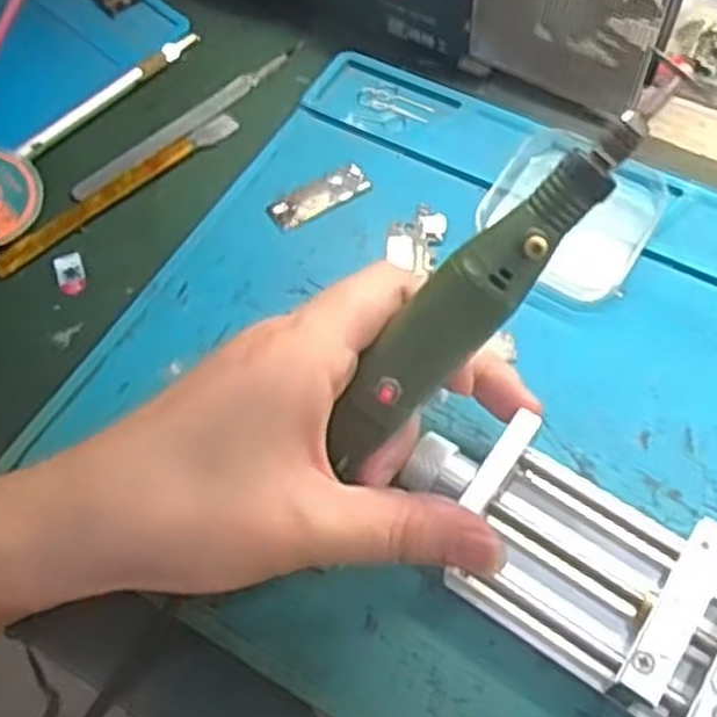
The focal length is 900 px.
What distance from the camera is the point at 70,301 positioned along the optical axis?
360 mm

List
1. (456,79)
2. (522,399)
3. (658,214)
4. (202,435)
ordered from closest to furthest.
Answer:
(202,435) < (522,399) < (658,214) < (456,79)

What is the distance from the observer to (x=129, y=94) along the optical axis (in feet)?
1.32

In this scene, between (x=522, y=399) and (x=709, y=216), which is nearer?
(x=522, y=399)

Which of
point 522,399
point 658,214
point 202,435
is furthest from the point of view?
point 658,214

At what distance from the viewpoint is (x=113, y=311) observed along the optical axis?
356mm

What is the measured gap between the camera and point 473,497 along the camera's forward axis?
0.28 m

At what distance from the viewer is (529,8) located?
363 mm

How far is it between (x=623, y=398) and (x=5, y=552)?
210 millimetres

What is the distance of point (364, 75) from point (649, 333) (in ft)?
0.57

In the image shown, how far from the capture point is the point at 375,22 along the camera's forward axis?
1.319 ft

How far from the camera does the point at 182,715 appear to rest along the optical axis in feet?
0.95

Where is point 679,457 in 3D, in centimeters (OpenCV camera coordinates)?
(11.2, 3.4, 31.3)

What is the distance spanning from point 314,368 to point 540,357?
0.11 metres

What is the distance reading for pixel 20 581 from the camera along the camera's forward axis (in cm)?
24.6

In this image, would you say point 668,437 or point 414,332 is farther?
point 668,437

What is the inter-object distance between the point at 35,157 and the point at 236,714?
243 millimetres

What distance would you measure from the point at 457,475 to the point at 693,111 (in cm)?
21.3

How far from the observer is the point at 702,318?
0.34 meters

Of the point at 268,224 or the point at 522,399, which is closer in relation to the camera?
the point at 522,399

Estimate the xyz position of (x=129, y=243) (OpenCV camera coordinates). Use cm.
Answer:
(-9.4, -4.8, 36.8)

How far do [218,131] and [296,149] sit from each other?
0.04 m

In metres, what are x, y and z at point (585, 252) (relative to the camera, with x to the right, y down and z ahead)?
(0.089, -0.042, 0.348)
